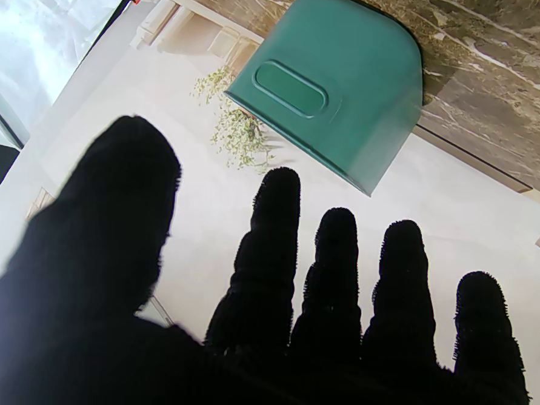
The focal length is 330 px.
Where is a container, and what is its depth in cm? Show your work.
Pixel: (337, 90)
Edges: (295, 145), (388, 14)
Size in pixels = √((388 − 295)² + (145 − 14)²) = 161 px
True size ≈ 14.8 cm
Distance from the camera = focal length × true size ÷ size in pixels = 330 × 14.8 ÷ 161 = 30.3 cm
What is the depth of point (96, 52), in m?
1.041
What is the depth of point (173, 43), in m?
0.915
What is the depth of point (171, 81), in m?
0.891
